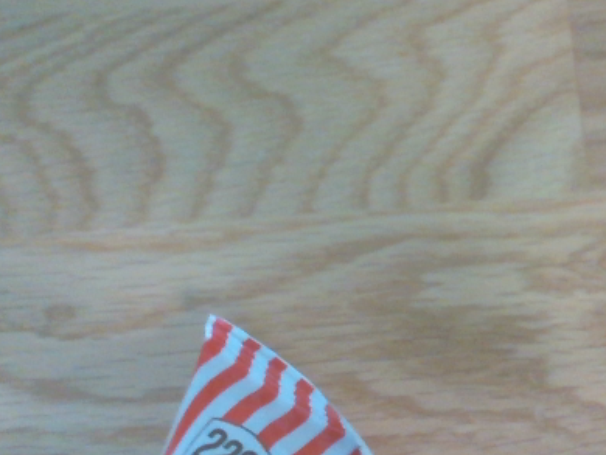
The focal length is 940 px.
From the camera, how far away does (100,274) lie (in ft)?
0.675

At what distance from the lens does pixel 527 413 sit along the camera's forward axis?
7.71 inches

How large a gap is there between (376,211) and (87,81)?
7.1 centimetres

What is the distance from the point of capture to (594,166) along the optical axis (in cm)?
20.3

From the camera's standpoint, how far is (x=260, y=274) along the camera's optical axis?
204 mm

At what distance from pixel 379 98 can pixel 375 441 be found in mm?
74

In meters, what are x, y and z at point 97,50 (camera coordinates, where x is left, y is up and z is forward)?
(0.046, 0.040, 0.214)

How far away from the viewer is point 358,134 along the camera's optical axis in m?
0.207

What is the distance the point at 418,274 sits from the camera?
202mm

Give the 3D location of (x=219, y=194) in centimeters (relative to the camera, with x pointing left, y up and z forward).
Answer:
(1.8, 0.7, 20.7)

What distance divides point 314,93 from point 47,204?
0.063 metres

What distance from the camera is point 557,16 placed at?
8.21 inches

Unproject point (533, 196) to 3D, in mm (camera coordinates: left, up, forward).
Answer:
(-50, 7, 203)

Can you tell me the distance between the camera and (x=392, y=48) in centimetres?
21.0

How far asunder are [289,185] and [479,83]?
48 millimetres

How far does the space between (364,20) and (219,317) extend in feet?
0.241

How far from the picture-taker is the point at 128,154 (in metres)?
0.209
